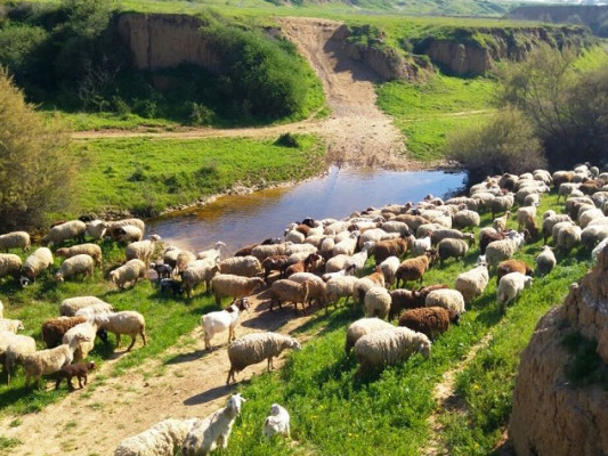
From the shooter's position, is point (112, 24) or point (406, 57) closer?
point (112, 24)

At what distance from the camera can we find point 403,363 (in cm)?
1155

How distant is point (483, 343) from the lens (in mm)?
12161

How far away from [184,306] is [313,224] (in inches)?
373

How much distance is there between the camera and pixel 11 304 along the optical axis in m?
18.3

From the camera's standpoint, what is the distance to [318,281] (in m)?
17.2

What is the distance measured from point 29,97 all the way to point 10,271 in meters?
32.4

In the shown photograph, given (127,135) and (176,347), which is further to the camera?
(127,135)

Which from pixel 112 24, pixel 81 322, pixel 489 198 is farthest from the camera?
pixel 112 24

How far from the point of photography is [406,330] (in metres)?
11.9

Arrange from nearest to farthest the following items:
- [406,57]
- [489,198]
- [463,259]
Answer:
[463,259] < [489,198] < [406,57]

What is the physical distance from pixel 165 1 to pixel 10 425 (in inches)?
2873

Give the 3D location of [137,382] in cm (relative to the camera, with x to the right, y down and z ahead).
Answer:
(-396, 369, 1331)

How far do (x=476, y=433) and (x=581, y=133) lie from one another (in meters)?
34.7

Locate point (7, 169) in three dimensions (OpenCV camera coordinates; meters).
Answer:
(-11.91, -2.36, 22.72)

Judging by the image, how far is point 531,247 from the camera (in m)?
20.4

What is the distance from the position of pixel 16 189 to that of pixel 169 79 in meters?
30.4

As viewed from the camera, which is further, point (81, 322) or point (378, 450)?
point (81, 322)

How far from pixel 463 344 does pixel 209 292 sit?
9.74 meters

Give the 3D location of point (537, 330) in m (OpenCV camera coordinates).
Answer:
(3.72, 1.62, 8.63)

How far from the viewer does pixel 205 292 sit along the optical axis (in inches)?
752

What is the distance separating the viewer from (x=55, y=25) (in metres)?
52.3

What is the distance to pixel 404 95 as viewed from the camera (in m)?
58.1
